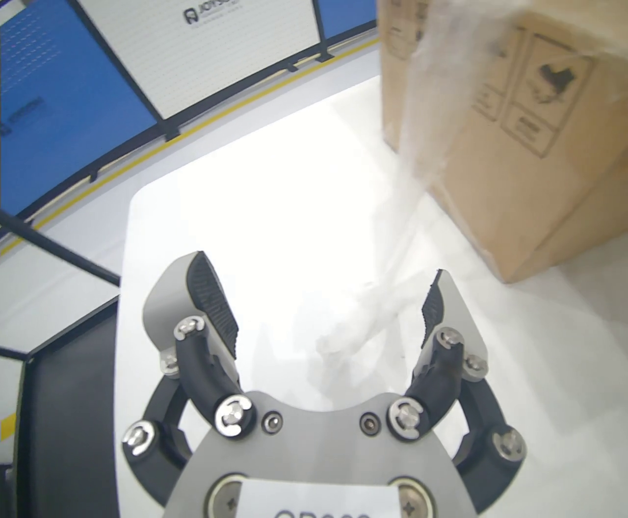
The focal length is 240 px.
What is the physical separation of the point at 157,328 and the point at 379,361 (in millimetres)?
152

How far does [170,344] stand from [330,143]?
322mm

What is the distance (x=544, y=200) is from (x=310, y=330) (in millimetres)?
181

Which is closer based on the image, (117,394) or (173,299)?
(173,299)

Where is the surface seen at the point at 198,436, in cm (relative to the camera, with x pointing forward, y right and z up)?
(17.8, -9.7, -14.2)

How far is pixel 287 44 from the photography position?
5.935 feet

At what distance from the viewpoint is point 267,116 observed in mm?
1672

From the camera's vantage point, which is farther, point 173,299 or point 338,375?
point 338,375

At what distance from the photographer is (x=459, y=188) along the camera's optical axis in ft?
0.641

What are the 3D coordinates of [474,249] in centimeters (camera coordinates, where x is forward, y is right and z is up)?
(20.3, 13.6, 0.8)

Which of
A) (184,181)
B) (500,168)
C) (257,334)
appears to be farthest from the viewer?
(184,181)

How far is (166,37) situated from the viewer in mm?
1440

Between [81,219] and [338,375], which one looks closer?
[338,375]

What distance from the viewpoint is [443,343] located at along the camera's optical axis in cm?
7.9

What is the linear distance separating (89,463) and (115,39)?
2175 millimetres

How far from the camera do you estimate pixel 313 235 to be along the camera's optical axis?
0.832 feet

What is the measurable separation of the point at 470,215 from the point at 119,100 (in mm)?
2312

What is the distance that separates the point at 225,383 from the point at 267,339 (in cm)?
14.4

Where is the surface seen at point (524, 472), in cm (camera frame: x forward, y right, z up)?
(12.3, 12.2, -12.8)

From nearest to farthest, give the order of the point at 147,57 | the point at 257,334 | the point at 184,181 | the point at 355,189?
1. the point at 257,334
2. the point at 355,189
3. the point at 184,181
4. the point at 147,57

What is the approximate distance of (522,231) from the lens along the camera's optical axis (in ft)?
0.478

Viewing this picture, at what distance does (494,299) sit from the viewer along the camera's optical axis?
180 millimetres

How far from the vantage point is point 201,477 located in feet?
0.159
